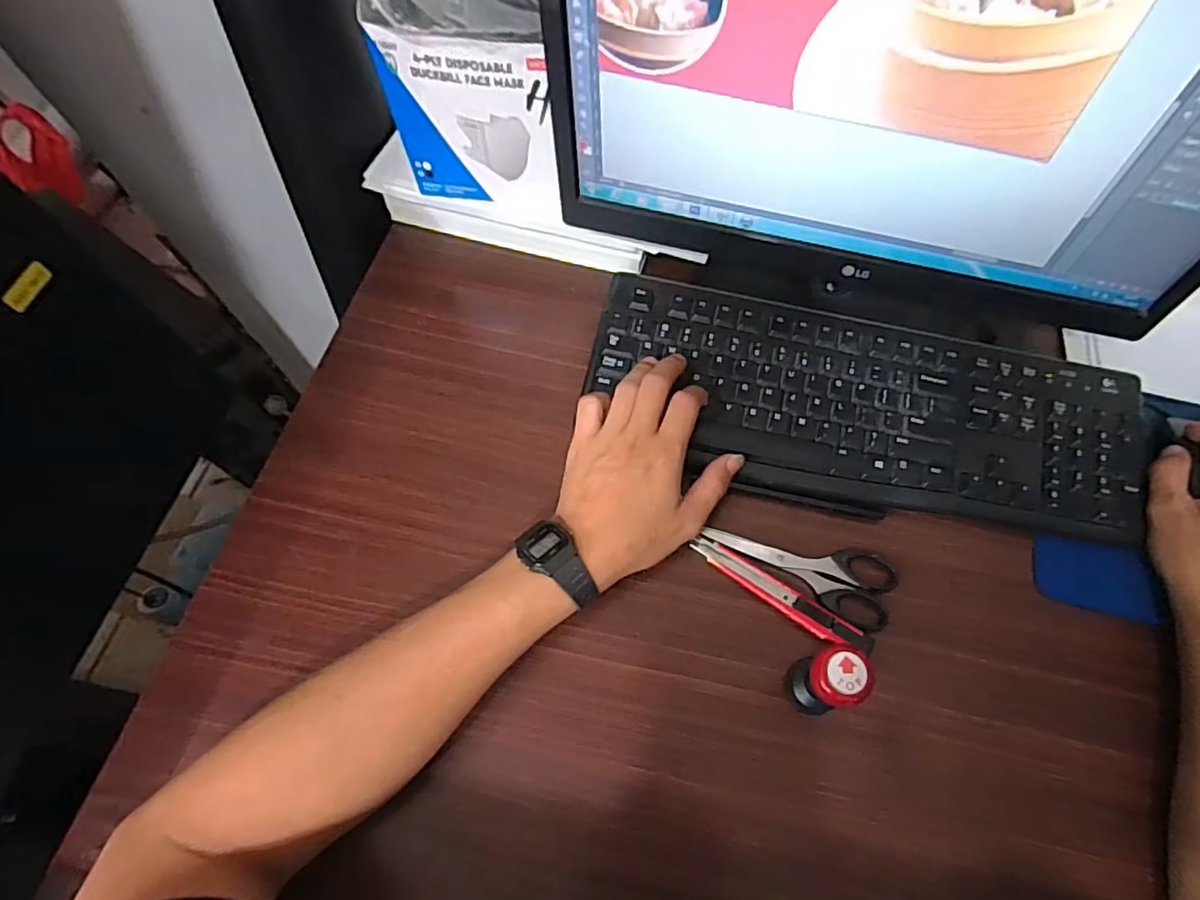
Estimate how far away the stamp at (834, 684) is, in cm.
36.9
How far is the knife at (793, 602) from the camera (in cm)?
41.3
